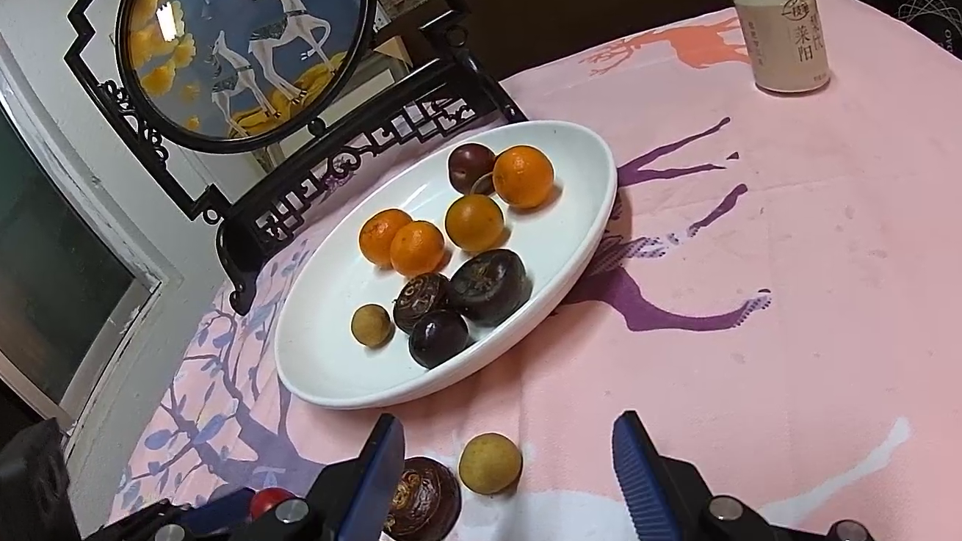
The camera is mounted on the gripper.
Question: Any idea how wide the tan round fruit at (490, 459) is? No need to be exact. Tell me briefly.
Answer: I'd put it at 24 mm.

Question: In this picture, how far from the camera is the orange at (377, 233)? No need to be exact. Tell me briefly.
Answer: Approximately 315 mm.

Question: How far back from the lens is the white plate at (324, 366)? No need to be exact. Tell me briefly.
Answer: It's roughly 276 mm from the lens.

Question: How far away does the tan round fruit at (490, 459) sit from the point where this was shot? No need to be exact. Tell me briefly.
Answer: 170 mm.

